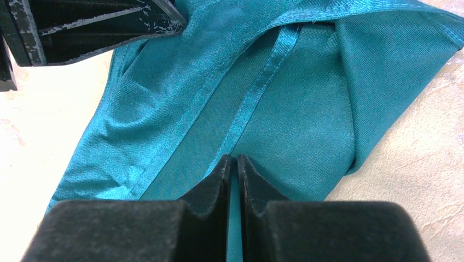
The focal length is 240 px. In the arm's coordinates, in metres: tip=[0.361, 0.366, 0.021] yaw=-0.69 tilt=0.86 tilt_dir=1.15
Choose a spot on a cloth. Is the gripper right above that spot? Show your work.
Cloth: pixel (263, 87)
Spot straight below the gripper: (235, 158)
Gap right in the picture ≈ 0.018 m
Gap up in the picture ≈ 0.044 m
Picture right, in the arm's axes = (cos(yaw), sin(yaw)) = (cos(-0.69), sin(-0.69)) = (0.771, -0.637)
Picture up, in the arm's axes = (-sin(yaw), cos(yaw)) = (0.637, 0.771)
Move = gap right × picture right + gap up × picture up = 0.018 × (0.771, -0.637) + 0.044 × (0.637, 0.771) = (0.042, 0.022) m
New position = tip + move = (0.361, 0.366) + (0.042, 0.022) = (0.403, 0.388) m
Length of the move = √(0.042² + 0.022²) = 0.047 m
Lined up (within 0.02 m)? 0.047 ≥ 0.02, so no
